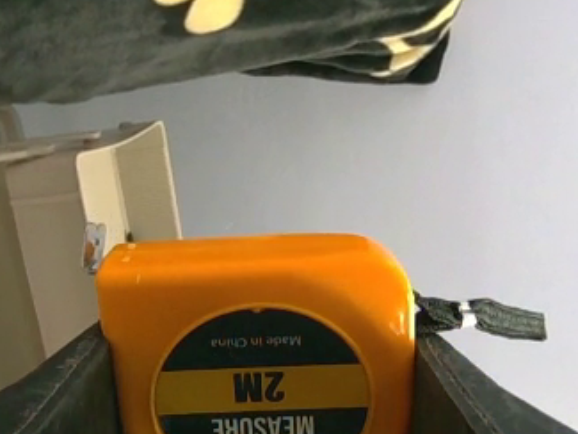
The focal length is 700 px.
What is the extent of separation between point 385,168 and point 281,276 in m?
0.65

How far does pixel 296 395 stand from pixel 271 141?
0.65 metres

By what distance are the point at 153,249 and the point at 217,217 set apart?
0.66 metres

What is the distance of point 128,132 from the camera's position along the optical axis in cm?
47.8

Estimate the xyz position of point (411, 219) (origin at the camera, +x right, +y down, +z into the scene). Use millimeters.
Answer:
(135, 4, 776)

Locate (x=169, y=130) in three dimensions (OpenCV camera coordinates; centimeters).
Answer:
(-13.1, -9.4, 77.0)

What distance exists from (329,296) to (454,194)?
0.66 metres

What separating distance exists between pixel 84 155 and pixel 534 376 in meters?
0.62

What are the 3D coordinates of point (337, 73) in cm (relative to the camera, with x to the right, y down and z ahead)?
(4.8, -14.2, 71.2)

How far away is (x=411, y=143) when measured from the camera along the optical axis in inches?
29.85

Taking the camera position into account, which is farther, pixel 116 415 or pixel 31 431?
pixel 116 415

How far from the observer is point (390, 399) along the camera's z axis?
13.1 cm

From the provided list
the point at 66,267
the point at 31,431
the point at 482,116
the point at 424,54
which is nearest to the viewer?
the point at 31,431

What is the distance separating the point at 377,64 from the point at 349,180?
153 mm

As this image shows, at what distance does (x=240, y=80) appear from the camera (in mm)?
755

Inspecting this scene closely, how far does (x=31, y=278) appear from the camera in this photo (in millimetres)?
387

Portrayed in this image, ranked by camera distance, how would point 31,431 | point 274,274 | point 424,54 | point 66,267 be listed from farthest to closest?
1. point 424,54
2. point 66,267
3. point 274,274
4. point 31,431

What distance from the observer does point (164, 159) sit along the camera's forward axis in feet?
1.75

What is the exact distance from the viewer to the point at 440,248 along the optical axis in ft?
2.56

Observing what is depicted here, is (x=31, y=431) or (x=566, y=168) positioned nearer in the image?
(x=31, y=431)

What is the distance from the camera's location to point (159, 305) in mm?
128

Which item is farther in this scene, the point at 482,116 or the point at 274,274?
the point at 482,116

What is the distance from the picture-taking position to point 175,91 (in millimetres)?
762
